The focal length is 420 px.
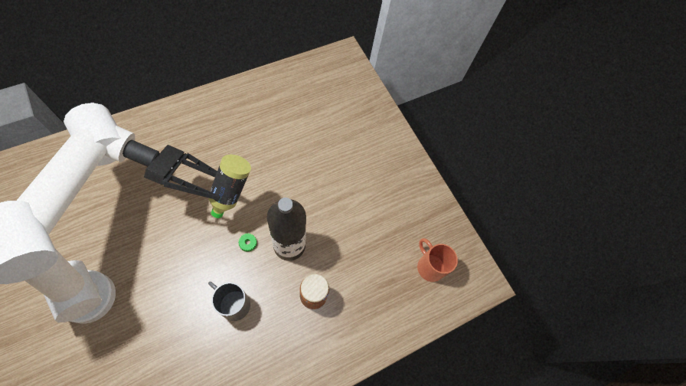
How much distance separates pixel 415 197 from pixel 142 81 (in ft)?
5.838

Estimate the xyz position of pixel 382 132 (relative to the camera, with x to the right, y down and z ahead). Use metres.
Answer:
(0.125, -0.190, 1.329)

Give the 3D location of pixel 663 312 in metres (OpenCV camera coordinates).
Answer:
(1.147, 0.429, 1.506)

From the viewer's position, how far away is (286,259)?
3.698 ft

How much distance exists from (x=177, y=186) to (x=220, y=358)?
435 mm

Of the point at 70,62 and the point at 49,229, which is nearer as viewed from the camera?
the point at 49,229

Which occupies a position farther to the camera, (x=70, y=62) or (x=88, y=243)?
(x=70, y=62)

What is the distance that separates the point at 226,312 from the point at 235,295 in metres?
0.048

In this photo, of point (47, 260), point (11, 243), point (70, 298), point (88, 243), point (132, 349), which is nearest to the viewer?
point (11, 243)

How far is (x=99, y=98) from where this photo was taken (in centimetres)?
222.2

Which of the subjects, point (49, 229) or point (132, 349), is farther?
point (132, 349)

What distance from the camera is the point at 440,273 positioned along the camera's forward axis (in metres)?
1.058

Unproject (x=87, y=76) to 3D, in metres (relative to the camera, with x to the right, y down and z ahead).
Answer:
(-1.377, -0.630, 2.269)

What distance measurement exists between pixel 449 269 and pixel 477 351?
987mm

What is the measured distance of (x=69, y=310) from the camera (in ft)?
3.051

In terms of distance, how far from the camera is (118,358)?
101.5 cm

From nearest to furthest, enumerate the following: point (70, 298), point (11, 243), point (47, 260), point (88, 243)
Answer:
point (11, 243) → point (47, 260) → point (70, 298) → point (88, 243)

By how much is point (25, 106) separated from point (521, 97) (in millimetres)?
2472

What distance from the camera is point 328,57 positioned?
1427 mm

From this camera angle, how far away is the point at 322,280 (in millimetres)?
1014

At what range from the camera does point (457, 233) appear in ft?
3.999

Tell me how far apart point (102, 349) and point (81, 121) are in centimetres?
54.5

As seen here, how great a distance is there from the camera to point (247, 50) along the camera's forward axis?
2.432m
